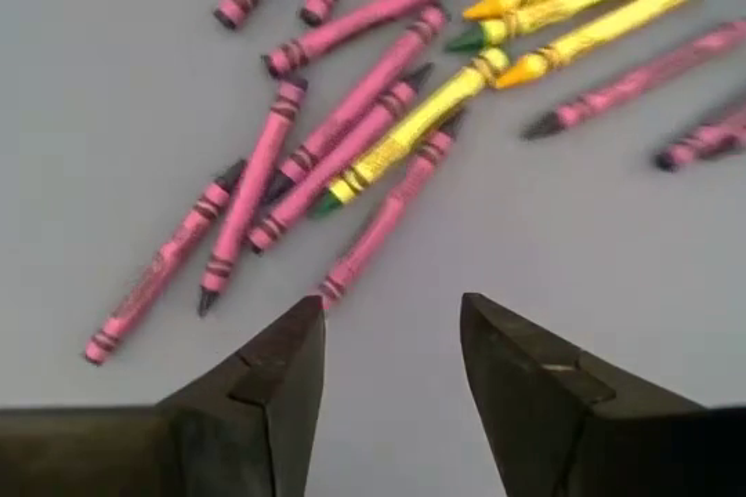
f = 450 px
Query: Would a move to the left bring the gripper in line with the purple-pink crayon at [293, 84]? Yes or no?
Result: yes
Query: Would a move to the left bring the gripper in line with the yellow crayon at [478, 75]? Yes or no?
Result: no
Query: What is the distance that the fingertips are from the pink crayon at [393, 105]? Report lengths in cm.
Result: around 8.3 cm
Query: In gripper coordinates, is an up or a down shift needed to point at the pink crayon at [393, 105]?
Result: up
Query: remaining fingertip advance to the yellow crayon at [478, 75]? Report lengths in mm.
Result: around 74 mm
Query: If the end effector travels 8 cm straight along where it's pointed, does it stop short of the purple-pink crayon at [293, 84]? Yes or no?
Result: no
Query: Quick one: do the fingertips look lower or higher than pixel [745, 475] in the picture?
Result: higher
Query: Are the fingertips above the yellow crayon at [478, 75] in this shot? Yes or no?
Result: no
